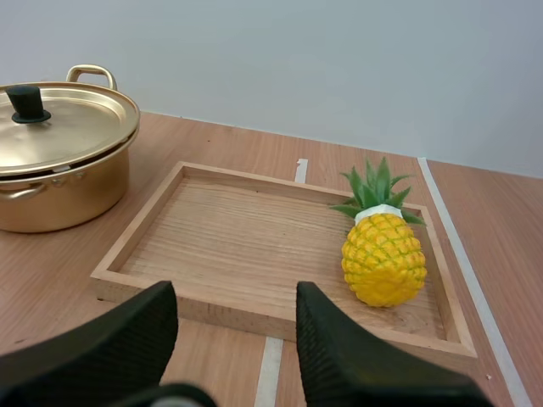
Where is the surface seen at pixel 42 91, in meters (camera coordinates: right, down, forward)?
(-0.226, -0.114, 0.318)

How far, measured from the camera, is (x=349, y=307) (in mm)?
251

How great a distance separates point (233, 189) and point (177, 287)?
0.130 meters

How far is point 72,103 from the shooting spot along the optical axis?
30.5 centimetres

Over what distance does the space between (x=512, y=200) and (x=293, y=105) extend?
1.003 ft

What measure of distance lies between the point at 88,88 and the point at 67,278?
19.6cm

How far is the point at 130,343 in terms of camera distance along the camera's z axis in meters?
0.091

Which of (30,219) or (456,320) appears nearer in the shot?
(456,320)

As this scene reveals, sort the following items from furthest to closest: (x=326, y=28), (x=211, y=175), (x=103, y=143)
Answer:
(x=326, y=28) > (x=211, y=175) > (x=103, y=143)

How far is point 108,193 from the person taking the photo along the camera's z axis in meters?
0.294

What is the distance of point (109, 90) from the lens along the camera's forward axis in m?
0.327

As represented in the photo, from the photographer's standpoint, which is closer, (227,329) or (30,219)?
(227,329)

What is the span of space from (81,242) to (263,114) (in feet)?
0.948

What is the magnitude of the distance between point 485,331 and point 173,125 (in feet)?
1.383

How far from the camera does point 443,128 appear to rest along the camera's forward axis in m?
0.440

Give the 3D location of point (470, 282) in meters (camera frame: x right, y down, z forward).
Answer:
(0.176, 0.068, 0.292)

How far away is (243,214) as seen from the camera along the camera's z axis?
0.318m

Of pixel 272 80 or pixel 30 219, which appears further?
pixel 272 80

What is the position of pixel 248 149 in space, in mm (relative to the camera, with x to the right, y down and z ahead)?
(-33, -75, 429)

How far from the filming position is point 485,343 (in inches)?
9.62

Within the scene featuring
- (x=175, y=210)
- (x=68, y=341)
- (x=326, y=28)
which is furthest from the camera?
(x=326, y=28)

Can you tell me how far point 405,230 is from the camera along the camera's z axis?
0.773 feet

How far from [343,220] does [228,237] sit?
4.58 inches
